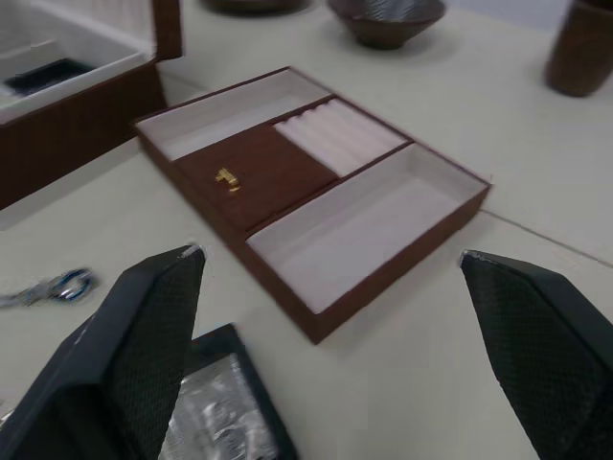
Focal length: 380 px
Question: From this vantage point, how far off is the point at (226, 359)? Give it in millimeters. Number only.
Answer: 189

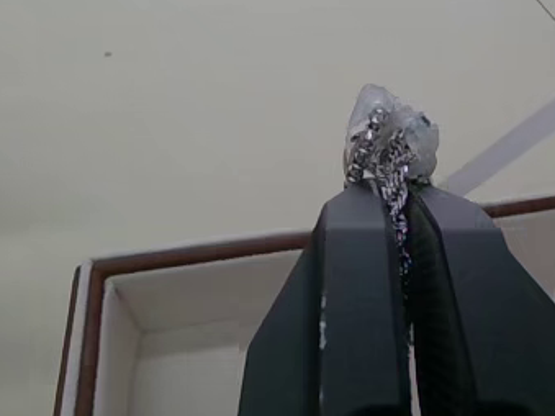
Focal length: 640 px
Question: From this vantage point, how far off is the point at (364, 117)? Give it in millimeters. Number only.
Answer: 117

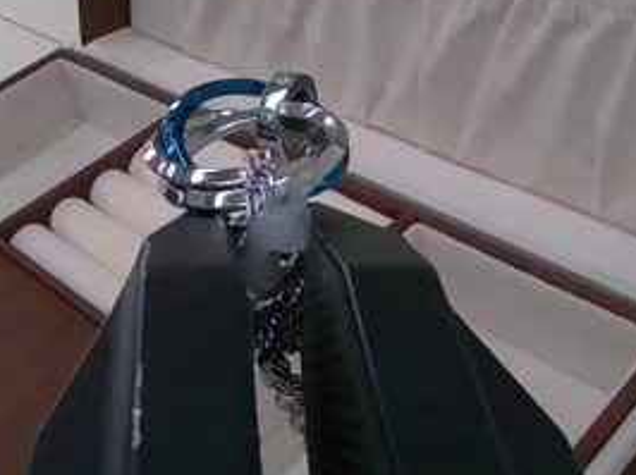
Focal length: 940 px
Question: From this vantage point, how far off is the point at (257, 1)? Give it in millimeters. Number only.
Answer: 280

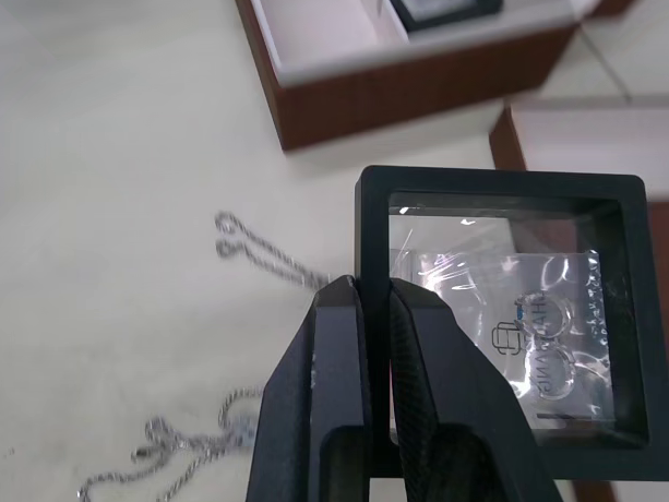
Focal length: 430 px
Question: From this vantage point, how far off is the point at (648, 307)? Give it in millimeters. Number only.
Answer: 100

